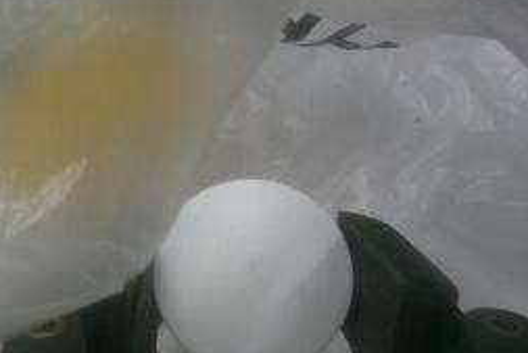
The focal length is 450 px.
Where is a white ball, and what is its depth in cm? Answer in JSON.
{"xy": [251, 257], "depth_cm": 7.7}
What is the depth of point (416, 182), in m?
0.168
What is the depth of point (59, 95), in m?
0.158
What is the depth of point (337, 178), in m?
0.166
